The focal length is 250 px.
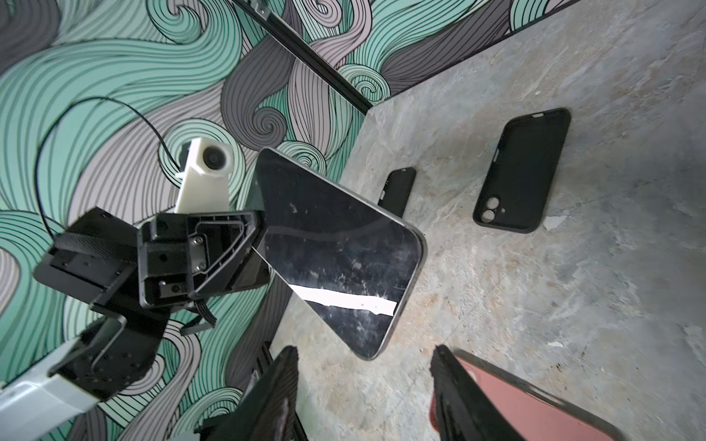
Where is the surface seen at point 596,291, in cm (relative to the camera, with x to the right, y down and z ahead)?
(20.3, 6.1, 21.5)

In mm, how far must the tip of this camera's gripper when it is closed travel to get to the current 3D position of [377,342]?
31

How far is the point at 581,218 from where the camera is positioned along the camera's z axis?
24.5cm

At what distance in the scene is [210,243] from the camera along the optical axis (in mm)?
210

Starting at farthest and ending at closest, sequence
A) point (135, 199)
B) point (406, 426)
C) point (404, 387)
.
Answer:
point (135, 199)
point (404, 387)
point (406, 426)

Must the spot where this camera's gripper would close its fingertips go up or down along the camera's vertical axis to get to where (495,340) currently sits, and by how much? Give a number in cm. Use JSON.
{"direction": "down", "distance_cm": 7.0}

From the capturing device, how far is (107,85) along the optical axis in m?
0.500

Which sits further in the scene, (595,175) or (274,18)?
(274,18)

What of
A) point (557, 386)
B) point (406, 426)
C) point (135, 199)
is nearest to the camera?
point (557, 386)

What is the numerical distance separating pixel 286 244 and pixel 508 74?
425 millimetres

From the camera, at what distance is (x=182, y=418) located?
0.607 m

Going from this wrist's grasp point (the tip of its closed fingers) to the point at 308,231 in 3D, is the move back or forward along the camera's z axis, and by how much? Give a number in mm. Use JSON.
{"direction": "forward", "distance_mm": 61}

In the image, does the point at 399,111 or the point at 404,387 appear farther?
the point at 399,111

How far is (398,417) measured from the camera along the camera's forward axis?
0.309m

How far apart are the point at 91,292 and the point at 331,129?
65.2 centimetres

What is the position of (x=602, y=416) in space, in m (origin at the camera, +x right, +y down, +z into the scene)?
(0.180, 0.141, 0.186)

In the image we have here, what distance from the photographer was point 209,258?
20.5cm

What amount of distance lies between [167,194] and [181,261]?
1.541 ft

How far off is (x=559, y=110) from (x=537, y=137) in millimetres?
35

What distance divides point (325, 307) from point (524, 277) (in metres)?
0.227

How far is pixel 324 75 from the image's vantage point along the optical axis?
0.733 metres

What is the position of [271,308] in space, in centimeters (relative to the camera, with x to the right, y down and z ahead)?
(-25.6, 24.2, 70.1)

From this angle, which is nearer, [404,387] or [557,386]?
[557,386]

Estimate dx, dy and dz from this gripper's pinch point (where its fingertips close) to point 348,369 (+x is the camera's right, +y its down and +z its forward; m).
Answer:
(-0.023, 0.184, 0.314)

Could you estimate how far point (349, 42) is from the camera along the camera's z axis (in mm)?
628

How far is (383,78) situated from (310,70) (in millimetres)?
218

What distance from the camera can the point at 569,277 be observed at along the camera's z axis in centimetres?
23.4
